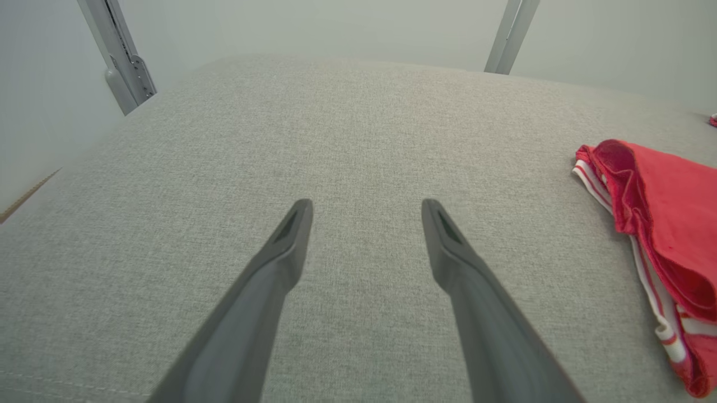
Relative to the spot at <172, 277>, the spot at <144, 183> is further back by 0.047 m.
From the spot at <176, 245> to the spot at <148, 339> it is 0.056 m.
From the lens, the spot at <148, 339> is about 0.146 m away.
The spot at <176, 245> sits 0.177 m from the camera.
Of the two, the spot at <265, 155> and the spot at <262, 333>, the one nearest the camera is the spot at <262, 333>.
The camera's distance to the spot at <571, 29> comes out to 0.658 m.
